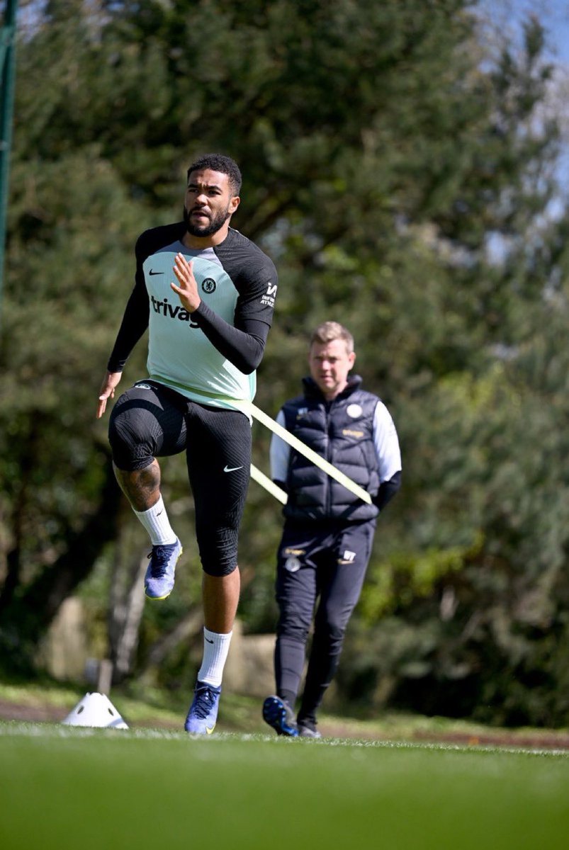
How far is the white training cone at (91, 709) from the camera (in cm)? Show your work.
Opposite edges: (62, 722), (128, 725)
True span ≈ 28.7 cm
Span in pixels = √((128 − 62)² + (725 − 722)²) = 66 px
Focal length ≈ 2360 px
Depth = focal length × true span / span in pixels = 2360 × 28.7 / 66 = 1026.2 cm
